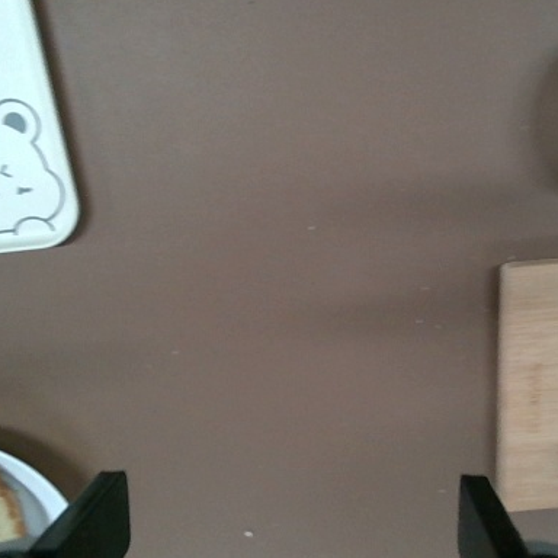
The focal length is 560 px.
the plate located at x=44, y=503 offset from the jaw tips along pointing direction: 0.309 m.
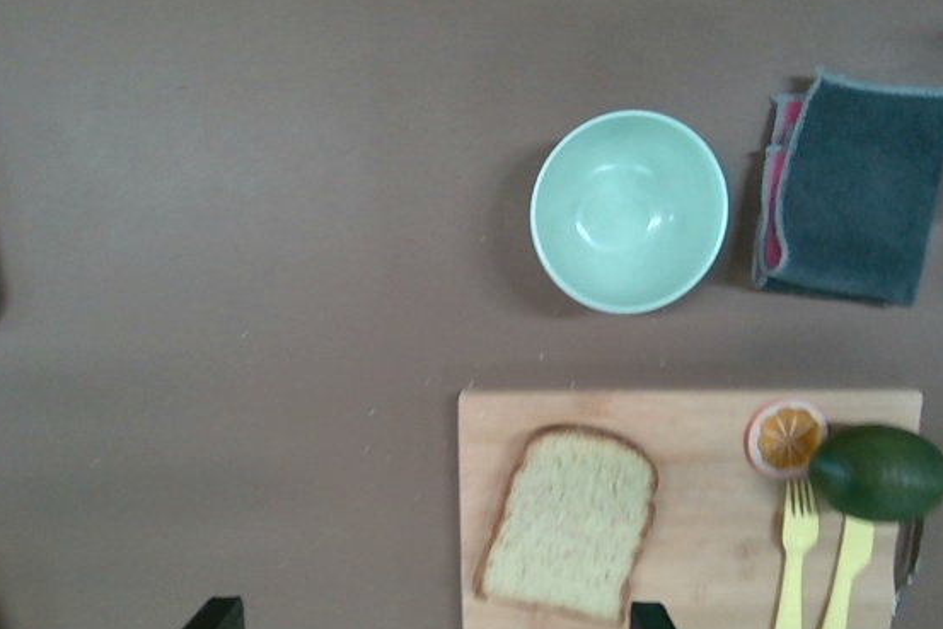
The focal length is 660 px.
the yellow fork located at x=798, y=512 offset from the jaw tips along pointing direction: 0.306 m.
